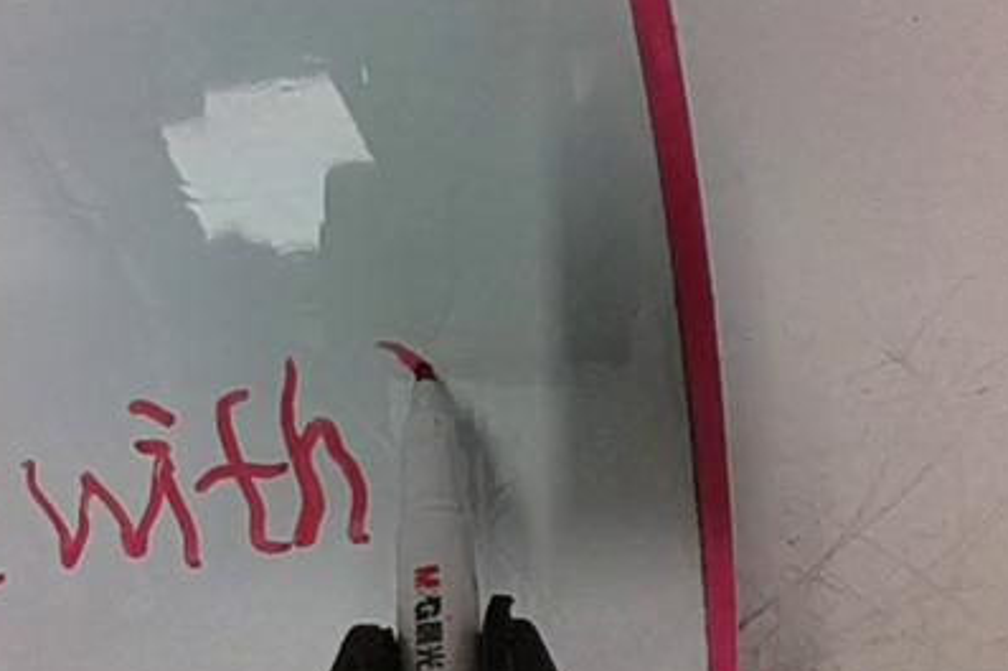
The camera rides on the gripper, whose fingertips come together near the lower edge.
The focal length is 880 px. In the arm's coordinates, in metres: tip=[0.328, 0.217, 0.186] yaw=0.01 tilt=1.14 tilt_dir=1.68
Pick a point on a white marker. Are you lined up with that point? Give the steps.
White marker: pixel (437, 537)
Where the gripper would land if lowered vertically: (456, 657)
Error right in the picture ≈ -0.001 m
Error up in the picture ≈ 0.015 m
Picture right, in the arm's axes = (cos(yaw), sin(yaw)) = (cos(0.01), sin(0.01)) = (1.000, 0.010)
Picture up, in the arm's axes = (-sin(yaw), cos(yaw)) = (-0.010, 1.000)
Move = error right × picture right + error up × picture up = -0.001 × (1.000, 0.010) + 0.015 × (-0.010, 1.000) = (-0.001, 0.015) m
New position = tip + move = (0.328, 0.217) + (-0.001, 0.015) = (0.327, 0.232) m
Length of the move = √((-0.001)² + 0.015²) = 0.015 m
Lined up (within 0.02 m)? 0.015 < 0.02, so yes
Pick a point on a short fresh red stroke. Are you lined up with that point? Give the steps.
Short fresh red stroke: pixel (402, 354)
Where the gripper would land if lowered vertically: (456, 657)
Error right in the picture ≈ -0.012 m
Error up in the picture ≈ 0.054 m
Picture right, in the arm's axes = (cos(yaw), sin(yaw)) = (cos(0.01), sin(0.01)) = (1.000, 0.010)
Picture up, in the arm's axes = (-sin(yaw), cos(yaw)) = (-0.010, 1.000)
Move = error right × picture right + error up × picture up = -0.012 × (1.000, 0.010) + 0.054 × (-0.010, 1.000) = (-0.013, 0.054) m
New position = tip + move = (0.328, 0.217) + (-0.013, 0.054) = (0.315, 0.271) m
Length of the move = √((-0.013)² + 0.054²) = 0.056 m
Lined up (within 0.02 m)? 0.056 ≥ 0.02, so no
